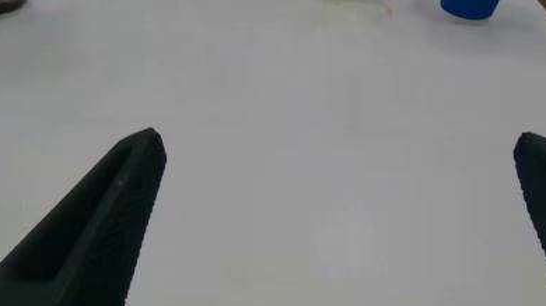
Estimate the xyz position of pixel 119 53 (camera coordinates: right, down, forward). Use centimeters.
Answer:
(-13.4, -8.7, 41.2)

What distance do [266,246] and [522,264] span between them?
15.2 cm

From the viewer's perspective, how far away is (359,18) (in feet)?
1.587

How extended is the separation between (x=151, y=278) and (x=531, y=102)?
34.0cm

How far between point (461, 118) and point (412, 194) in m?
0.105

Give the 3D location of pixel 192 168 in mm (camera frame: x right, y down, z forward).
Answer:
(-53, 10, 308)

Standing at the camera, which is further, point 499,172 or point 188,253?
point 499,172

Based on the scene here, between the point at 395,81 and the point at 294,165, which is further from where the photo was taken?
the point at 395,81

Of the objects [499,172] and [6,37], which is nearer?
[499,172]

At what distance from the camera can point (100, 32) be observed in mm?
438

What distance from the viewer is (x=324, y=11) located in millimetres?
491

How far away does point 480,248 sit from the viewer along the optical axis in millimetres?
265

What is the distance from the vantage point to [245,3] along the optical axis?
49.9 centimetres

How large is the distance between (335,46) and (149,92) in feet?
0.592

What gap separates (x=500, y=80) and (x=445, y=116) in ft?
0.292

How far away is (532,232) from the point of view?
0.897 feet

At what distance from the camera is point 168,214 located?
0.278m

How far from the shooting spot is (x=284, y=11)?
486 mm

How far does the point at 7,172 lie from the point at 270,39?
9.87 inches

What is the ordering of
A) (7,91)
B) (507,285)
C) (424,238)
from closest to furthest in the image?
(507,285) → (424,238) → (7,91)

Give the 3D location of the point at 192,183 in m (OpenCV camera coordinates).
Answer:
(-0.051, 0.020, 0.297)

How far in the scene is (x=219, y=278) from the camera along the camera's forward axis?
9.67 inches

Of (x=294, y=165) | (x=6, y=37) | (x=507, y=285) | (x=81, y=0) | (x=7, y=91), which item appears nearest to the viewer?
(x=507, y=285)
